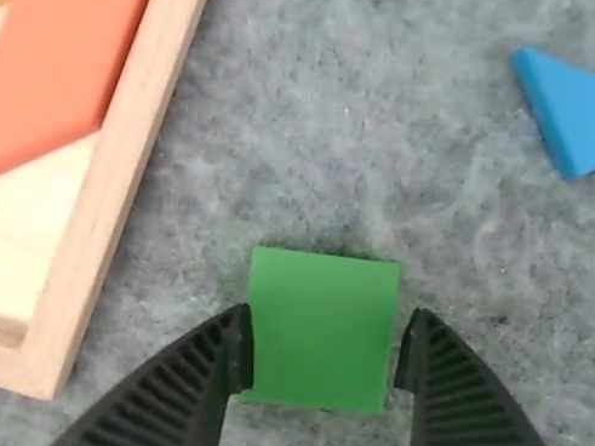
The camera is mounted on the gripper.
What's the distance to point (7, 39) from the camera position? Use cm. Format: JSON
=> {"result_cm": 12.4}
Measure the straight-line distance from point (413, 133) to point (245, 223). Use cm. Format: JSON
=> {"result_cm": 4.9}
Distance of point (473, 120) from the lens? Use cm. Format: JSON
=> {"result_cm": 14.4}
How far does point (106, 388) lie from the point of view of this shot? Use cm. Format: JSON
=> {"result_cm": 13.4}
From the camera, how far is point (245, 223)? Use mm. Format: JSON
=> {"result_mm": 138}
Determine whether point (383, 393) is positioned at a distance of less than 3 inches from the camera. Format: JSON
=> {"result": false}
